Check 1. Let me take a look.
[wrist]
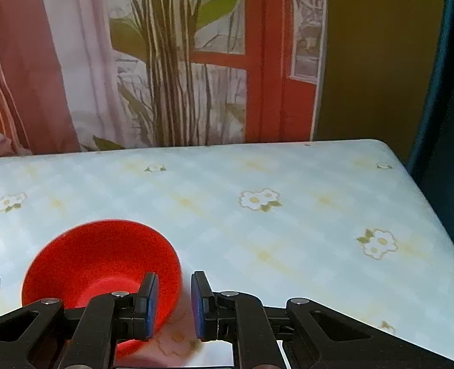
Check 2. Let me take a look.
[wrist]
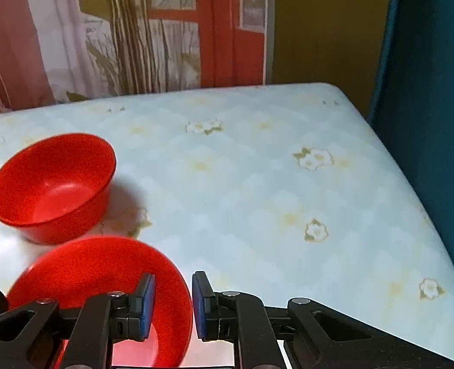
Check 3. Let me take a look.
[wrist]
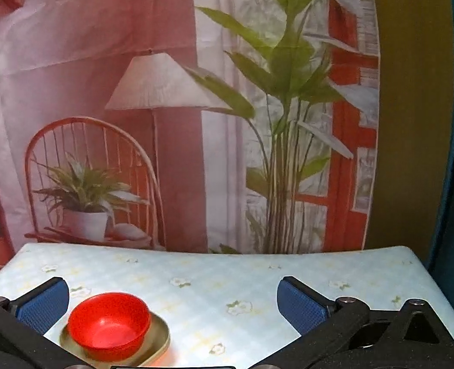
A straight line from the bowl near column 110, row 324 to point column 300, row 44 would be 643 mm long.
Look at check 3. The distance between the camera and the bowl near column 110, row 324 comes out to 453 mm.
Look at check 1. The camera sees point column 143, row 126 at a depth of 502 mm.
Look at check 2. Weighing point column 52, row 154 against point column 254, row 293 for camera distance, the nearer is point column 254, row 293.
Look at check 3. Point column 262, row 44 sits 631 mm from the camera.
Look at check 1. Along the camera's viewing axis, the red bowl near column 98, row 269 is 253 mm out.
